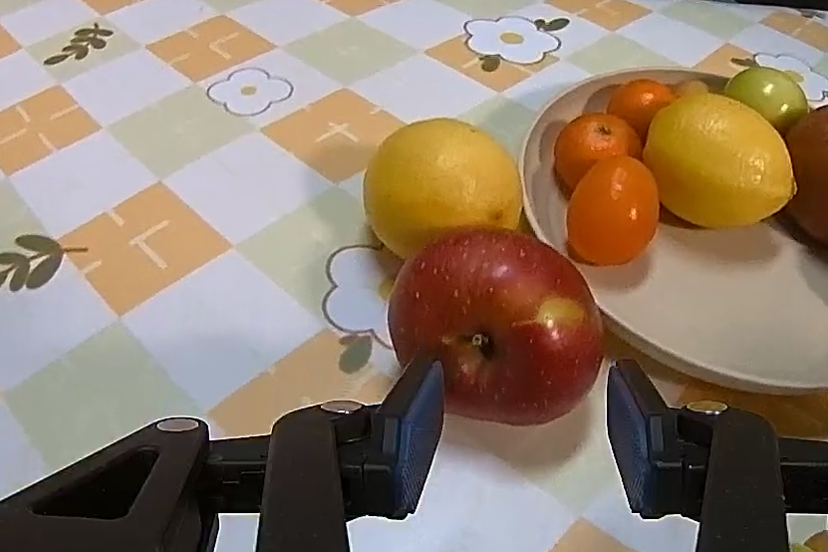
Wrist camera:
Toward the green apple @ (765, 90), how far does the red apple @ (511, 319) need to go in each camera direction: left/right, up/down, forward/back? (Unit: mm)
Answer: 118 right, 85 up, 127 forward
If the gripper fingers can only open to 30mm, is the red apple @ (511, 319) narrow enough to fit between them? Yes or no?
Answer: no
The red apple @ (511, 319): which way does the lemon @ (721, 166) have to move to get there, right or left?
Answer: left
